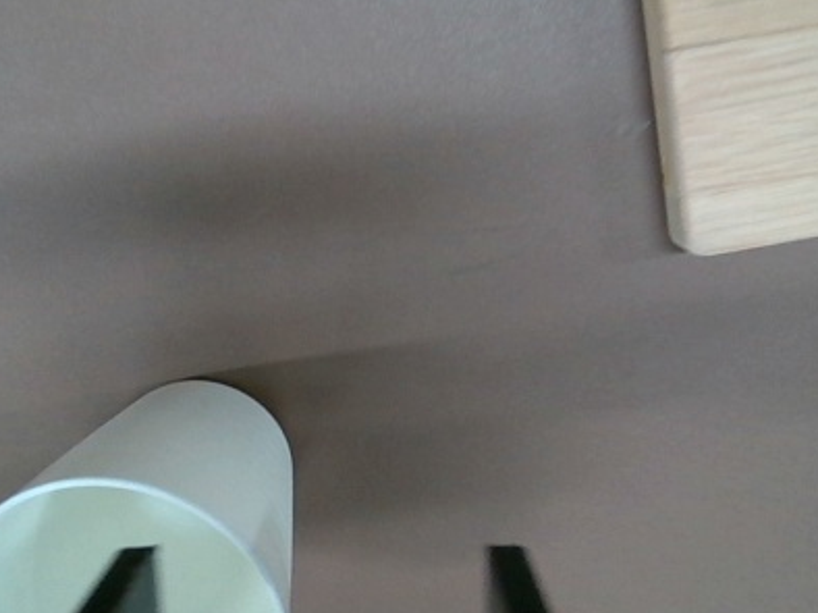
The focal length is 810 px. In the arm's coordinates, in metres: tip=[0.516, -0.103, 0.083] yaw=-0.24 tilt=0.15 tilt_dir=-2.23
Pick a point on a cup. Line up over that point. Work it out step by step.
Cup: at (187, 476)
Going straight down, the gripper lands at: (348, 408)
Error right in the picture ≈ -0.031 m
Error up in the picture ≈ 0.012 m (measured parallel to the ground, though from here the point appears below the landing spot)
Picture right, in the arm's axes = (cos(yaw), sin(yaw)) = (cos(-0.24), sin(-0.24)) = (0.971, -0.238)
Picture up, in the arm's axes = (-sin(yaw), cos(yaw)) = (0.238, 0.971)
Move = error right * picture right + error up * picture up = -0.031 * (0.971, -0.238) + 0.012 * (0.238, 0.971) = (-0.027, 0.019) m
Goal = tip + move = (0.516, -0.103) + (-0.027, 0.019) = (0.489, -0.084) m
Length of the move = sqrt((-0.027)^2 + 0.019^2) = 0.033 m
Already lined up (within 0.02 m)? 0.033 >= 0.02, so no
